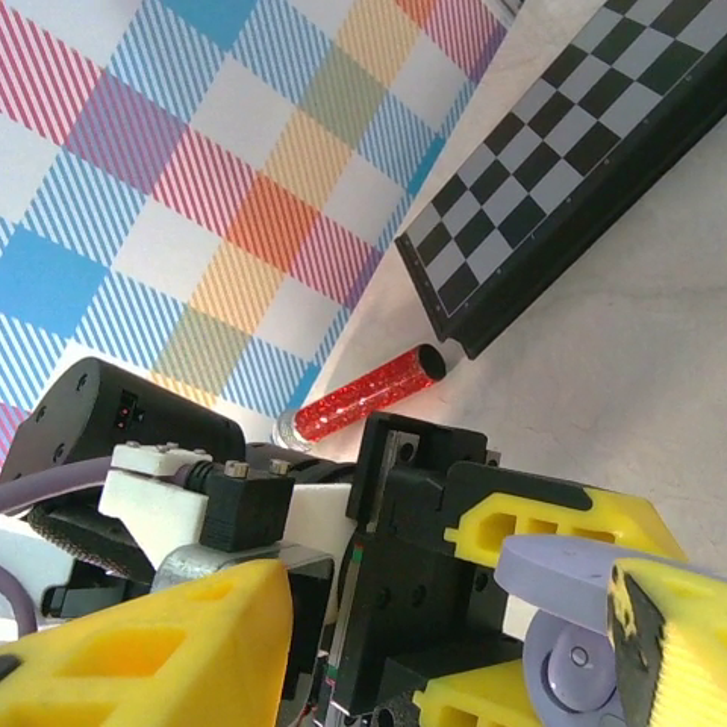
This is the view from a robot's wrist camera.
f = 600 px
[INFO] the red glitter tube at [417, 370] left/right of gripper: Left.
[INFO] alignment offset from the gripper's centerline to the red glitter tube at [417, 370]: 2 centimetres to the left / 17 centimetres down.
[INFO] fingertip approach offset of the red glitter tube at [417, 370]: 41 centimetres.
